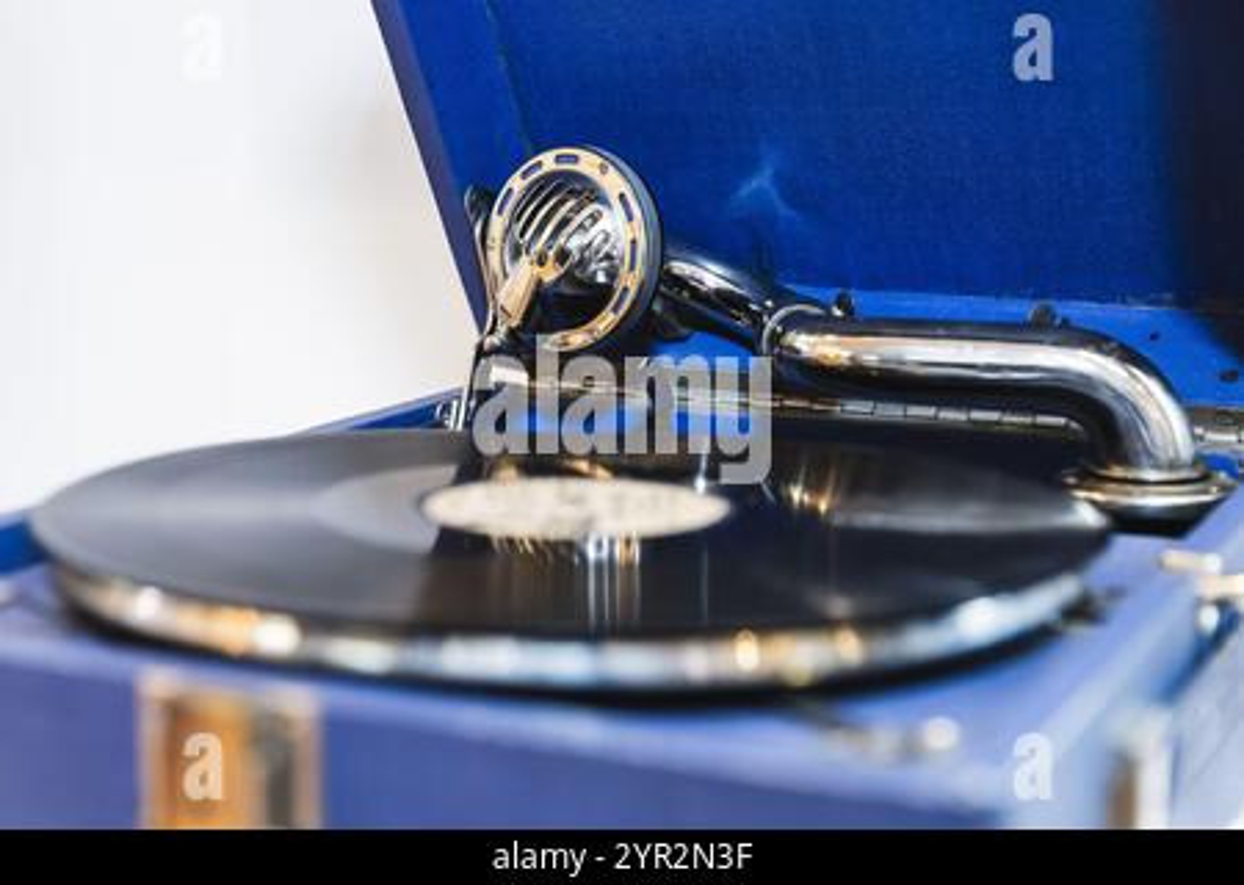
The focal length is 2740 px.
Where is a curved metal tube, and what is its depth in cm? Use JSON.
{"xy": [872, 349], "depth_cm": 76.5}
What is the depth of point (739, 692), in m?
0.528
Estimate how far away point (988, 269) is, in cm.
84.2
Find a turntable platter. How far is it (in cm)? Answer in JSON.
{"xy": [565, 557], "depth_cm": 59.7}
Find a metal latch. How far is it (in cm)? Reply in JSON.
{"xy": [225, 756], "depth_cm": 53.8}
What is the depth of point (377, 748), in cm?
52.4
